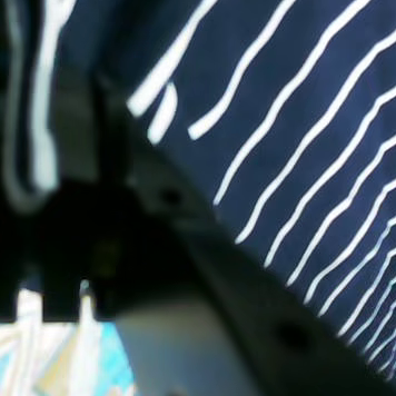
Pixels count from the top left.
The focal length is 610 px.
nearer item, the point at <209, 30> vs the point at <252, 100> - the point at <209, 30>
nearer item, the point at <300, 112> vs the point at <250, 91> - the point at <250, 91>
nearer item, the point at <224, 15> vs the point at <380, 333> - the point at <224, 15>
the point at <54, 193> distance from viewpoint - 0.089 m
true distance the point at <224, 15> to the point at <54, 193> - 0.081 m
